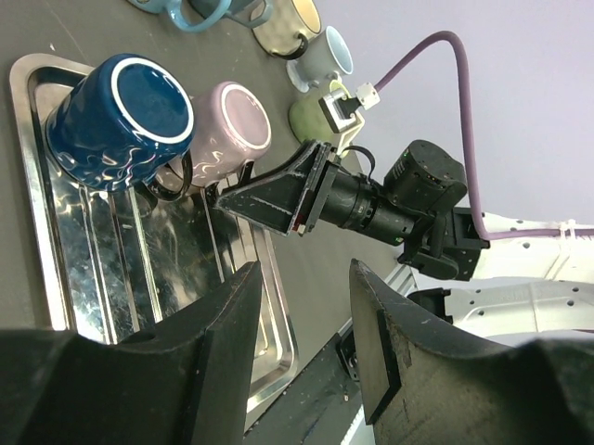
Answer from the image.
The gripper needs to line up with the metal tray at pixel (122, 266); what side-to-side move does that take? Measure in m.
From here, 0.155 m to the left.

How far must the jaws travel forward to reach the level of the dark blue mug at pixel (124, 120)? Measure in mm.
Looks like 132 mm.

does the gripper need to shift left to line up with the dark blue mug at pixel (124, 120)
Yes.

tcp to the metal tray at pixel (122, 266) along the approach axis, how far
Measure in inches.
3.4 in or so.

